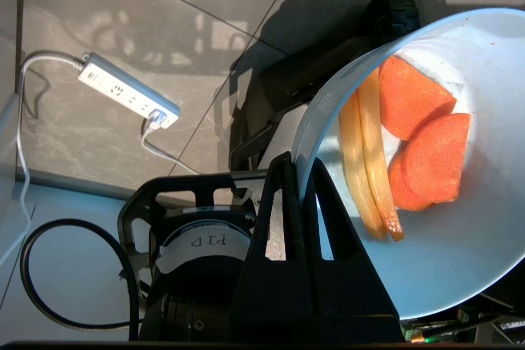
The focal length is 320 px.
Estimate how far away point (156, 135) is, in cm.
82.4
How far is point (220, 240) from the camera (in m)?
0.262
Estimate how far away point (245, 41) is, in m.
0.643
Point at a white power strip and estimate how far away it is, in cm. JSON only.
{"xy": [100, 76], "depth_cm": 63.4}
